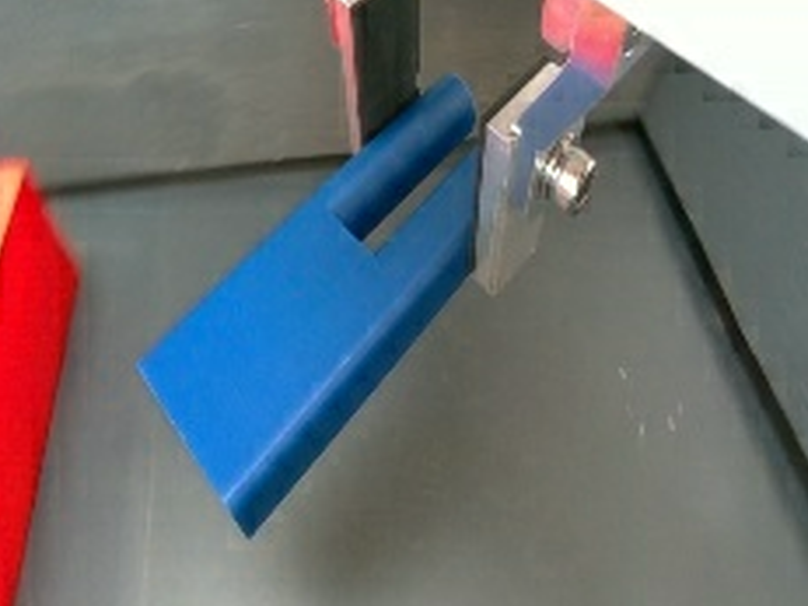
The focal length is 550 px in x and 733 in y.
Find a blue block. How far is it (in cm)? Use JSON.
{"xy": [257, 380], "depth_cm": 11.3}
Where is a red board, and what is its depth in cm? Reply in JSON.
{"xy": [26, 281], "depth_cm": 20.7}
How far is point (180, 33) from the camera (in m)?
0.260
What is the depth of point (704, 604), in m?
0.192
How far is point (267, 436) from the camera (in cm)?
10.7
